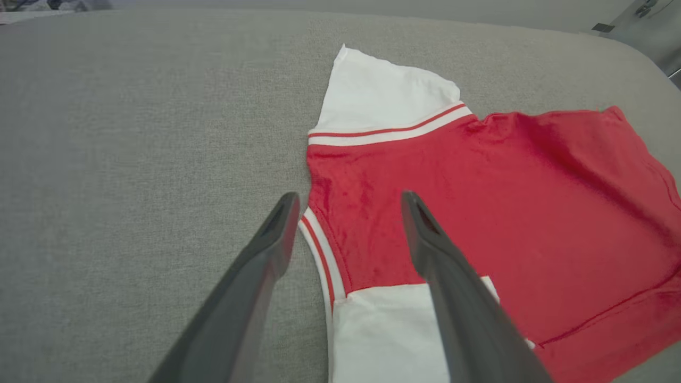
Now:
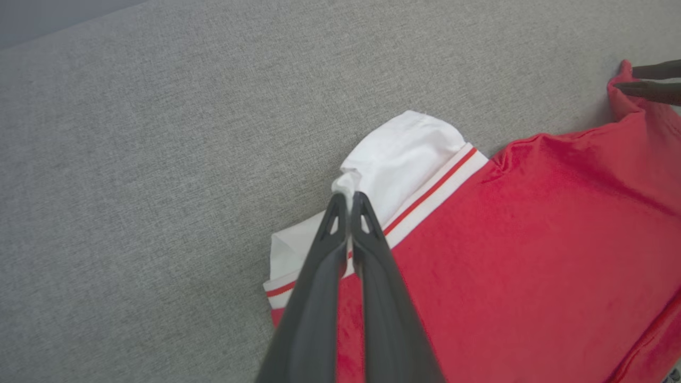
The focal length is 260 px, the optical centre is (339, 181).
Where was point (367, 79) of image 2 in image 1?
[403, 63]
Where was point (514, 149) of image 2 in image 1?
[494, 118]
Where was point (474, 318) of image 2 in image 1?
[445, 209]
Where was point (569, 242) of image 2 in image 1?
[533, 193]
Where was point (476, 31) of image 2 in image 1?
[482, 61]
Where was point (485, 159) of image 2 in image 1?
[469, 112]
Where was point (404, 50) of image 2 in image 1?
[430, 57]
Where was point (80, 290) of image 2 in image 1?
[202, 105]
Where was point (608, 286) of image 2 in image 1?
[569, 240]
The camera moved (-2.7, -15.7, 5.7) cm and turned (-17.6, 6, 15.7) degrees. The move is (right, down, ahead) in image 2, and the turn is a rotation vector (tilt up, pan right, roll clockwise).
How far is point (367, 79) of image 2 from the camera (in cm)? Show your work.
Same point in image 1: (403, 63)
Lens distortion: small
Corrected for the turn = (403, 63) rotated by (17.6, -6, -15.7) degrees = (332, -63)
Shift in y = -63 - 79 = -142 px
Pixels from centre = -63 - 181 = -244 px
Depth = (focal length × move down - pixels from centre × move ahead) / shift = (260 × (-15.7) - (-244) × 5.7) / (-142) = (-4082 - (-1390.8)) / (-142) = -2691.2 / (-142) = 19.0 cm
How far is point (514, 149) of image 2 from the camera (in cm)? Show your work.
Same point in image 1: (494, 118)
Lens distortion: small
Corrected for the turn = (494, 118) rotated by (17.6, -6, -15.7) degrees = (444, -12)
Shift in y = -12 - 149 = -161 px
Pixels from centre = -12 - 181 = -193 px
Depth = (focal length × move down - pixels from centre × move ahead) / shift = (260 × (-15.7) - (-193) × 5.7) / (-161) = (-4082 - (-1100.1)) / (-161) = -2981.9 / (-161) = 18.5 cm
